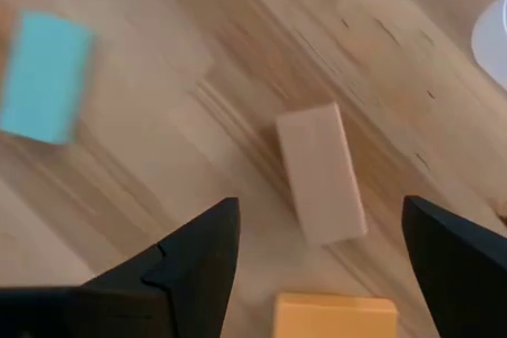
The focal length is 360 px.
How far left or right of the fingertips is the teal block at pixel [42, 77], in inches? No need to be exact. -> I'd say 5 inches left.
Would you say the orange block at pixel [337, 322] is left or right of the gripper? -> Going by the photo, right.
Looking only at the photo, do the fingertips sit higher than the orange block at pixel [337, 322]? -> Yep.
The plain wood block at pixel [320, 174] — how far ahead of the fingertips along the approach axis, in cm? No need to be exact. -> That'd be 6 centimetres.
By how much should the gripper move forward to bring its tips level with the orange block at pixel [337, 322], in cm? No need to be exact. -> I'd say 5 centimetres.
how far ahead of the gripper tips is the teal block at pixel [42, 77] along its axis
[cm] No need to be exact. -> The teal block at pixel [42, 77] is 8 centimetres ahead.
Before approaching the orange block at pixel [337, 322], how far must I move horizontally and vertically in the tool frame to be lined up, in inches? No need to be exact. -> The in-plane displacement from the gripper axis to the orange block at pixel [337, 322] amounts to 1 inch right and 4 inches down.
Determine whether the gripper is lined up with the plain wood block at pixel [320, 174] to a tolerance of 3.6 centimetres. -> Yep
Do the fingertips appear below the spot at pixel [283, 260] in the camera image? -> Nope.
